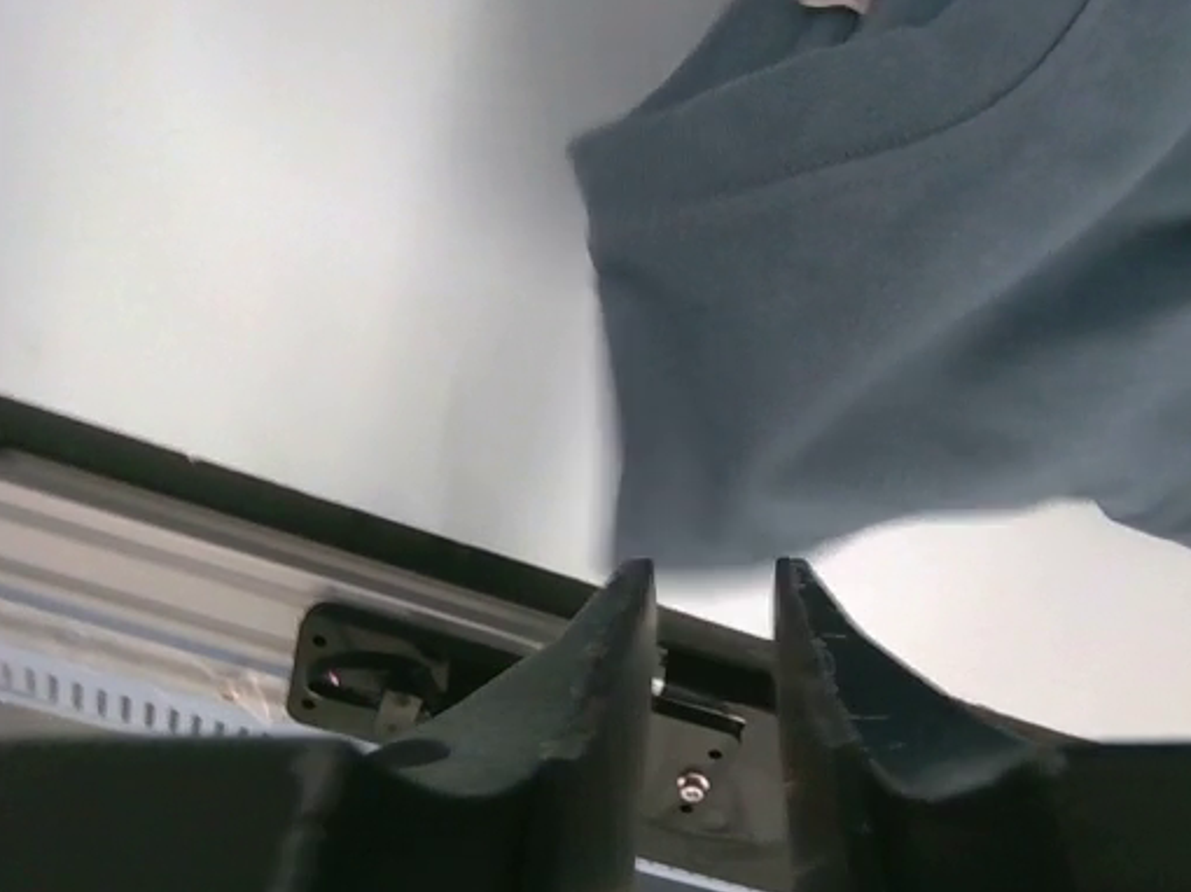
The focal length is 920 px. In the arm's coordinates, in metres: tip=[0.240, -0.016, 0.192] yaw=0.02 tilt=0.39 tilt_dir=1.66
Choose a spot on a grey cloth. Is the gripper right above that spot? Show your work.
Grey cloth: pixel (1091, 223)
Spot straight below the gripper: (730, 298)
Gap right in the picture ≈ 0.107 m
Gap up in the picture ≈ 0.022 m
Picture right, in the arm's axes = (cos(yaw), sin(yaw)) = (cos(0.02), sin(0.02)) = (1.000, 0.020)
Picture up, in the arm's axes = (-sin(yaw), cos(yaw)) = (-0.020, 1.000)
Move = gap right × picture right + gap up × picture up = 0.107 × (1.000, 0.020) + 0.022 × (-0.020, 1.000) = (0.107, 0.024) m
Target = tip + move = (0.240, -0.016) + (0.107, 0.024) = (0.347, 0.008) m
Length of the move = √(0.107² + 0.024²) = 0.110 m
Lined up (within 0.02 m)? 0.110 ≥ 0.02, so no
